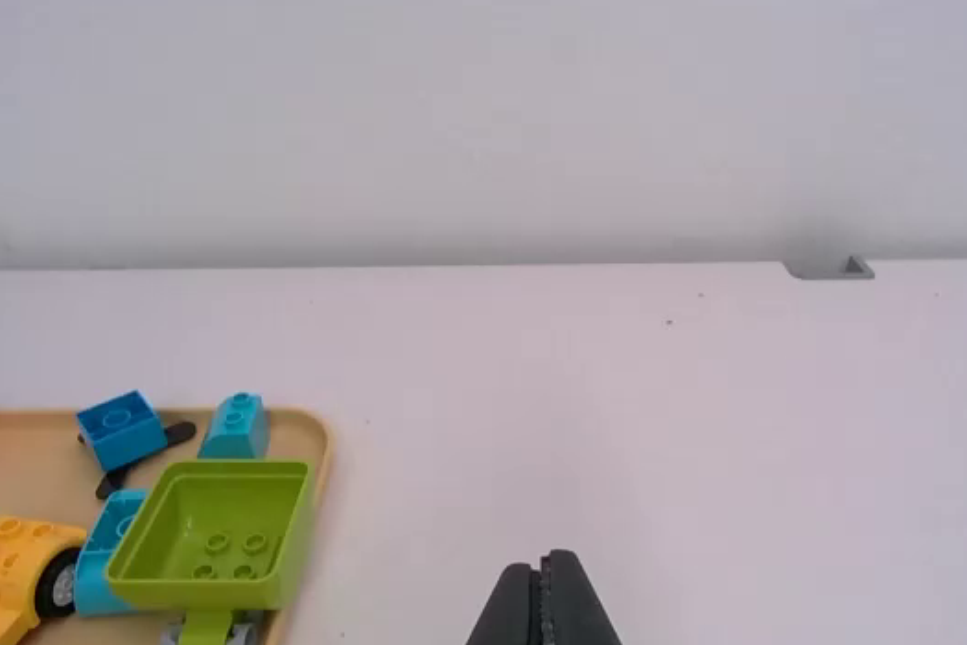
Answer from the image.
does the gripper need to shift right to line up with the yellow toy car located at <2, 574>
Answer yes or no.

no

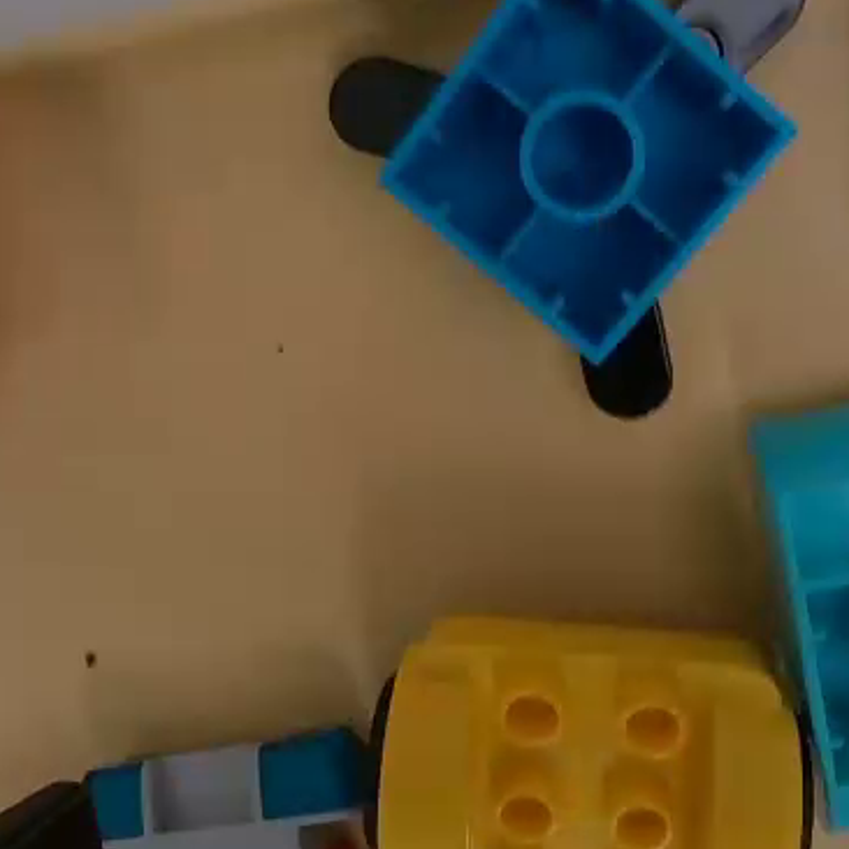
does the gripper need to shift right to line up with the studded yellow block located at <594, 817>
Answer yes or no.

yes

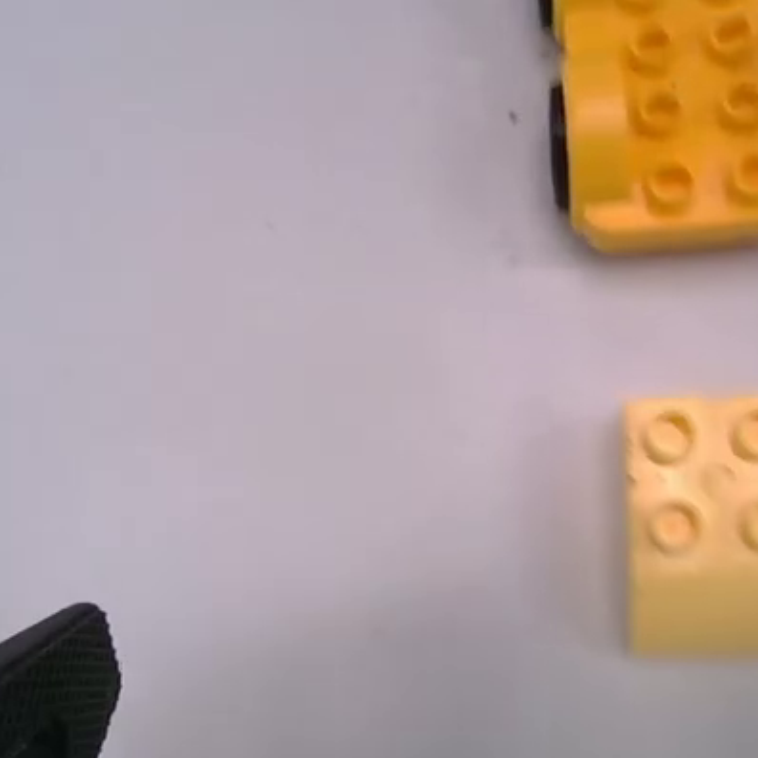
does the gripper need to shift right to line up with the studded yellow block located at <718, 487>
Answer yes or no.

yes

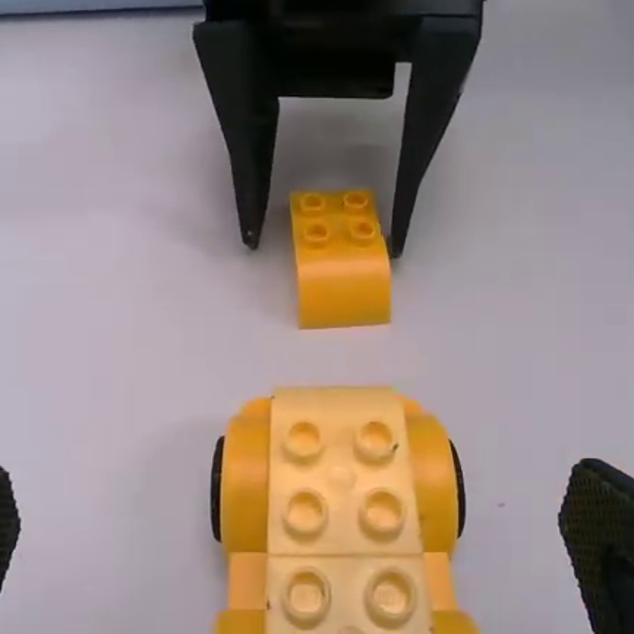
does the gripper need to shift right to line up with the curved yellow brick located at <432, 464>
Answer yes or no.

yes

